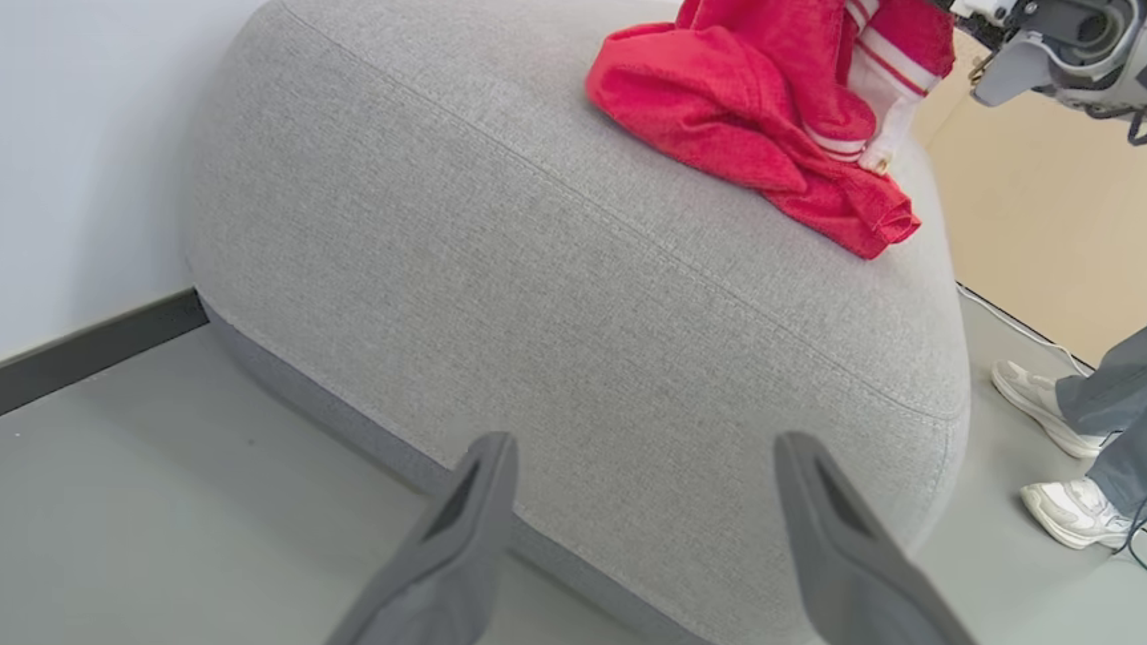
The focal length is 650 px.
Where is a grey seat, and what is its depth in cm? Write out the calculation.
Position in the image: (538, 233)
Edges: (218, 70), (952, 487)
Size in the image = √((952 − 218)² + (487 − 70)²) = 844 px
Actual size ≈ 50.2 cm
Distance = focal length × actual size ÷ size in the image = 650 × 50.2 ÷ 844 = 38.7 cm
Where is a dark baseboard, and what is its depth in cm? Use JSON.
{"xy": [9, 378], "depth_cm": 42.3}
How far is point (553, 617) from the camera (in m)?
0.511
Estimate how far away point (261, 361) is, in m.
0.460
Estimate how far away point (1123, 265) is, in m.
1.516
